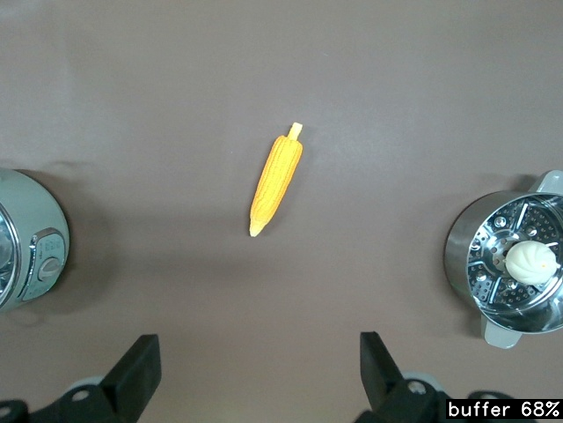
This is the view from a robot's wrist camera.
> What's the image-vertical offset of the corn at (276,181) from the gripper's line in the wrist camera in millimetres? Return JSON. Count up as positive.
{"up_mm": 63}
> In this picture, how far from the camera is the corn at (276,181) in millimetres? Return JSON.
{"value_mm": 580}
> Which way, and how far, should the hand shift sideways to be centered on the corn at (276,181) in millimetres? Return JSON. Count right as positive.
{"right_mm": 3}
